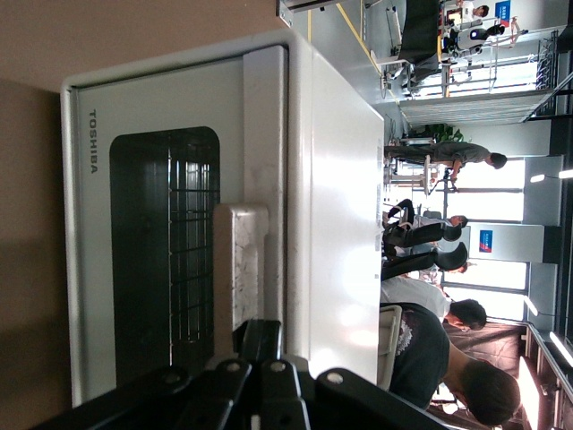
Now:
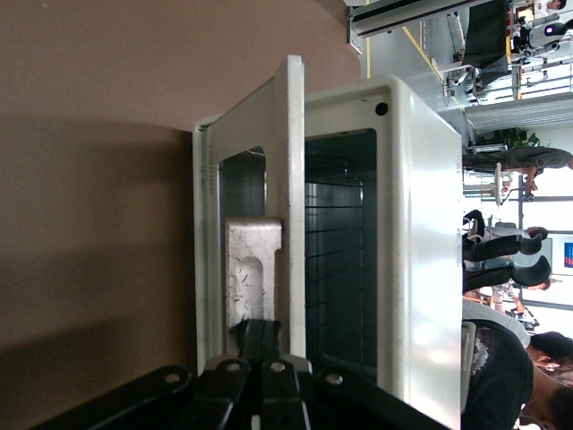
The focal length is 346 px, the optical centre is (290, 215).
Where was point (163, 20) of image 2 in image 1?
out of view
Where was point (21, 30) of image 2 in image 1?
out of view
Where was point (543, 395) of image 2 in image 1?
[456, 369]
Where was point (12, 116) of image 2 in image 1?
out of view
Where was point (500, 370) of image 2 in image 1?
[421, 349]
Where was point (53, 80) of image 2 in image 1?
out of view
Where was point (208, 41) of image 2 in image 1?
out of view
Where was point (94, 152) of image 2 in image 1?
out of view
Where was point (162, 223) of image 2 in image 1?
[21, 207]
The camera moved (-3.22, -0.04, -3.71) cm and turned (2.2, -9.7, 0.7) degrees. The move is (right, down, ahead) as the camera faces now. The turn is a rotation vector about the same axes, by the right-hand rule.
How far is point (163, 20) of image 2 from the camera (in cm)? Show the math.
Match in image 1: out of view, so can't triangulate
Depth ≈ 30.7 cm
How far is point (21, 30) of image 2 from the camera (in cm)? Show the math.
Match in image 1: out of view, so can't triangulate
Depth ≈ 22.0 cm
